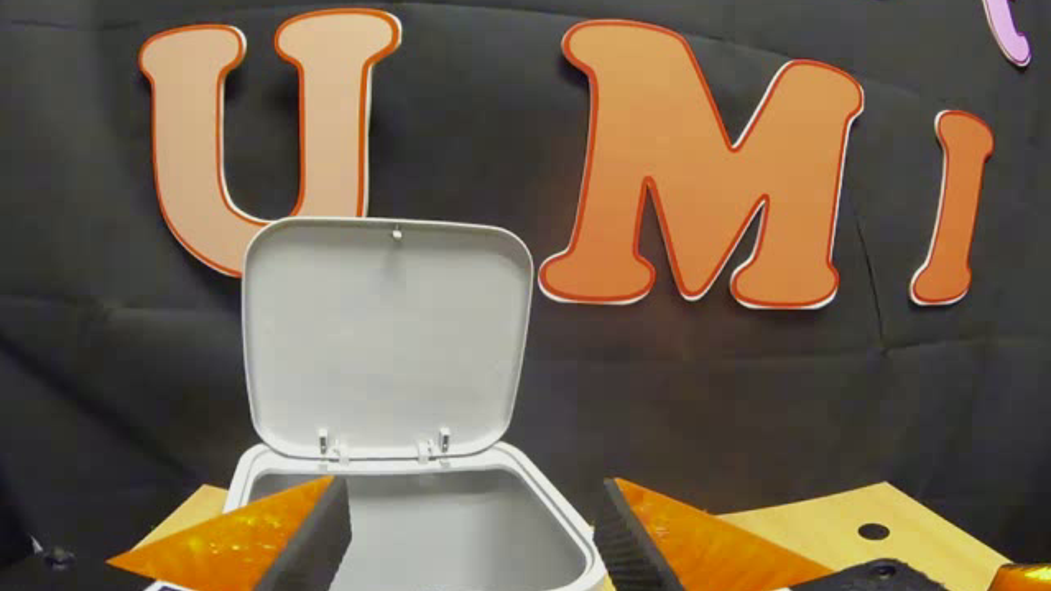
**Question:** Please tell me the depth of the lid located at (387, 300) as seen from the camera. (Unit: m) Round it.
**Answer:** The lid located at (387, 300) is at a depth of 0.37m.

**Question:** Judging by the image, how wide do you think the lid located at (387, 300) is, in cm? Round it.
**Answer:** Width-wise, the lid located at (387, 300) comes in at 21cm.

